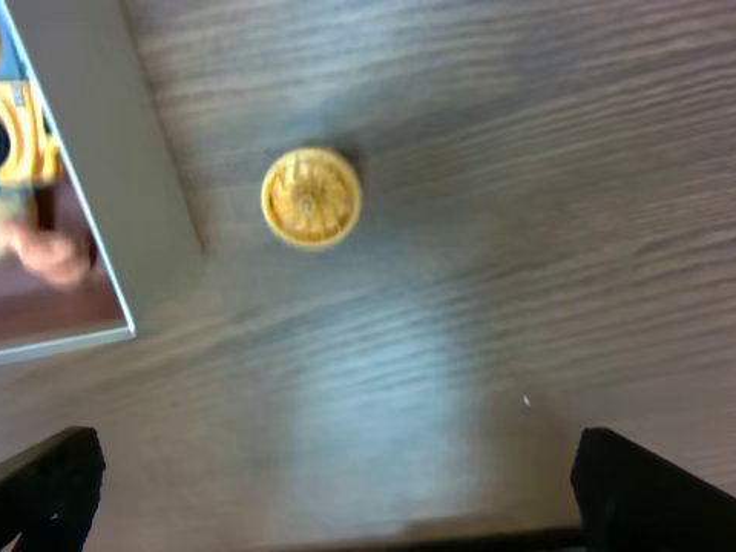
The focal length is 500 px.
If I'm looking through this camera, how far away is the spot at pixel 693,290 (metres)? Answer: It's roughly 0.291 metres from the lens.
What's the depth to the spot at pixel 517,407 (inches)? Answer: Around 12.6 inches.
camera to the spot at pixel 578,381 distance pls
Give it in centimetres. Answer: That's 31.4 centimetres.
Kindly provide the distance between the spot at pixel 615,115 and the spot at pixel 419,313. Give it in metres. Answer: They're about 0.145 metres apart.
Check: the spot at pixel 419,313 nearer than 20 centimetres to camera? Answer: no
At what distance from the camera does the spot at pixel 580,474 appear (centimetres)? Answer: The spot at pixel 580,474 sits about 9.5 centimetres away.
